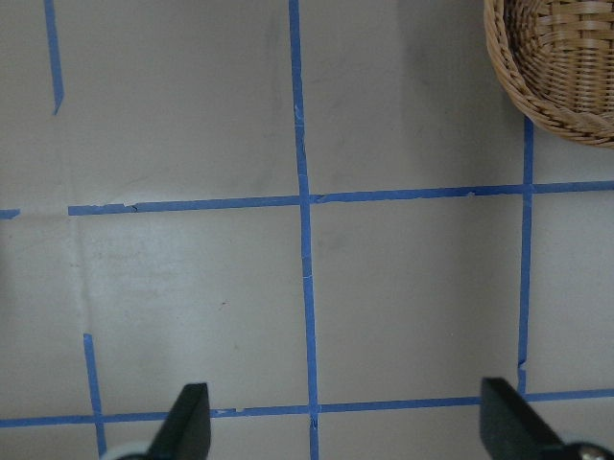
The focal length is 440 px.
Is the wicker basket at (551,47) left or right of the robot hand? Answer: Right.
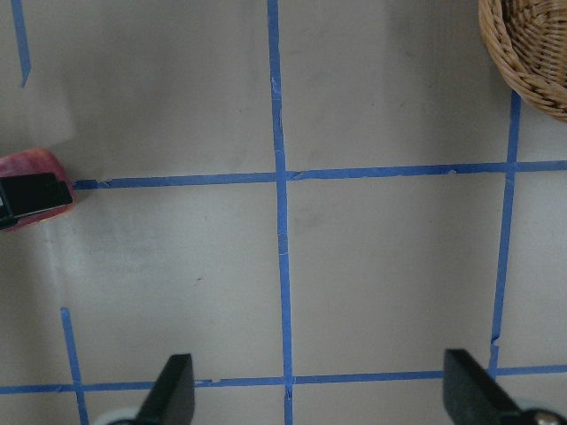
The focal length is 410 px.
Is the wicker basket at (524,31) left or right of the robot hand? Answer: Right.
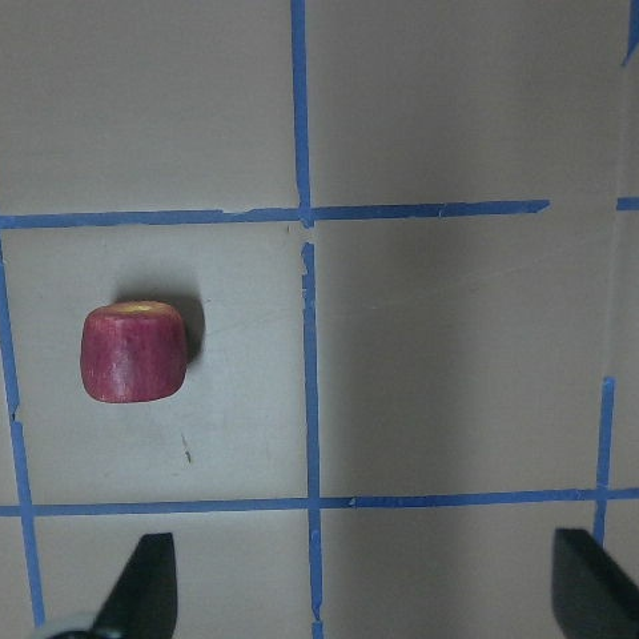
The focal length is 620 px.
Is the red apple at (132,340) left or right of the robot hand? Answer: Left.
